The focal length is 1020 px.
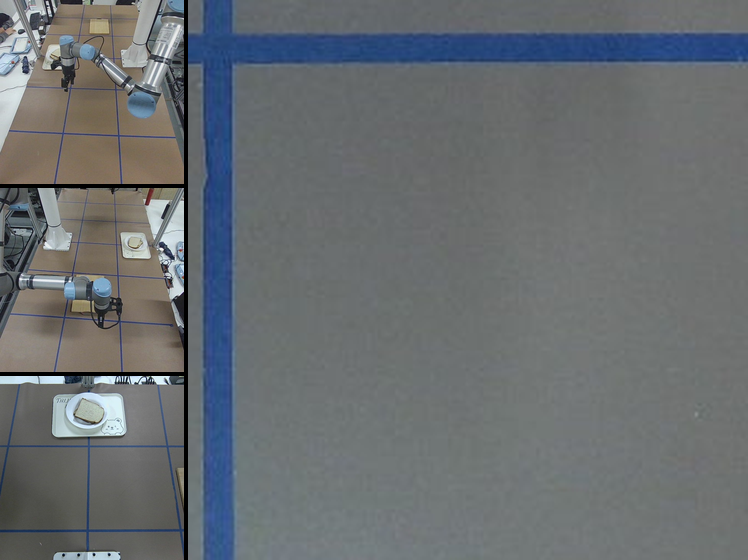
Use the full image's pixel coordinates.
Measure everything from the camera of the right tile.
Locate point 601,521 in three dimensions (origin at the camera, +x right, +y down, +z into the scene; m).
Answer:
(0.046, 0.084, 0.368)

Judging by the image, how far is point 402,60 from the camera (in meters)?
0.352

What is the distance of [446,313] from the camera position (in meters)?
0.358

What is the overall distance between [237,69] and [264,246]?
62 millimetres

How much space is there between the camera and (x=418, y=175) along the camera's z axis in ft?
1.163

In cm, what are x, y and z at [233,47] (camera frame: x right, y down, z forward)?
(-8.1, -8.0, 34.3)

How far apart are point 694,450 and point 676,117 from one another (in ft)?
0.387

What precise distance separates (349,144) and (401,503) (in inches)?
4.94

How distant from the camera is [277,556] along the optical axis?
35.2 centimetres

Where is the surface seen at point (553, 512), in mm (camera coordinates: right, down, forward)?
(29, 81, 366)

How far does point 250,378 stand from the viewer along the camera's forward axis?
0.348m

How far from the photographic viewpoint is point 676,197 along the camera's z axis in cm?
36.8

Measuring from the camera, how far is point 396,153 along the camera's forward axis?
1.158ft

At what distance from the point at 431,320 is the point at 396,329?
0.042 feet

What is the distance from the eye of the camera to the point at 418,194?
35.5cm

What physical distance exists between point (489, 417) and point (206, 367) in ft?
0.325

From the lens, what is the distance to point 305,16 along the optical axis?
1.136ft

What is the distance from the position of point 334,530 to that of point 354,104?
0.147 metres
